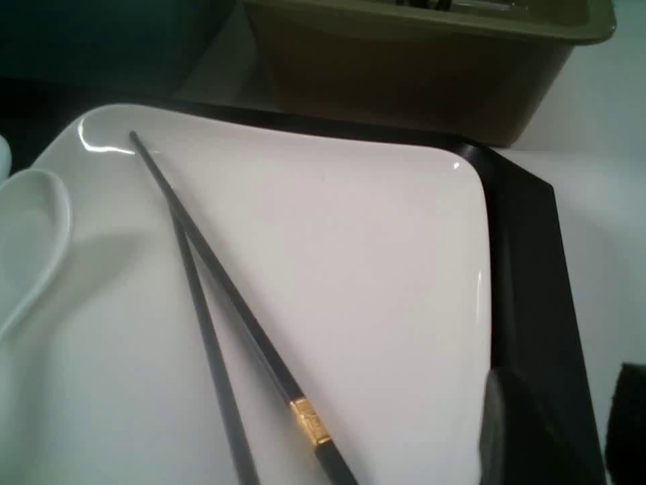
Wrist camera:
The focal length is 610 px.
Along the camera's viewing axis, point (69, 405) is 0.249 meters out.
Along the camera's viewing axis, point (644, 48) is 0.499 meters out.
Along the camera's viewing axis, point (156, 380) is 0.258 meters out.
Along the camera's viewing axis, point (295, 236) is 0.318 meters out.
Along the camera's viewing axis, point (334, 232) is 0.320 meters out.
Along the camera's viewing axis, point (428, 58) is 0.349 meters out.
